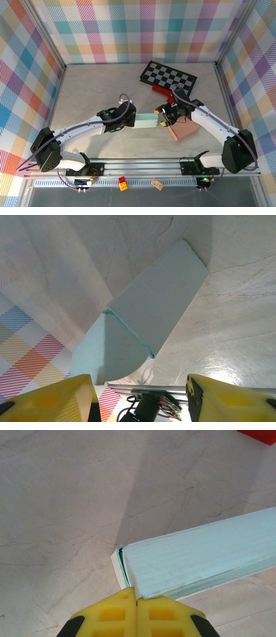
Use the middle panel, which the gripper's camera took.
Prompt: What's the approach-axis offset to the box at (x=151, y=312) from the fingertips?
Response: Roughly 0.031 metres ahead of the tips.

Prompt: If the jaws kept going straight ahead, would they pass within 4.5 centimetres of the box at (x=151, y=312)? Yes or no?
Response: yes

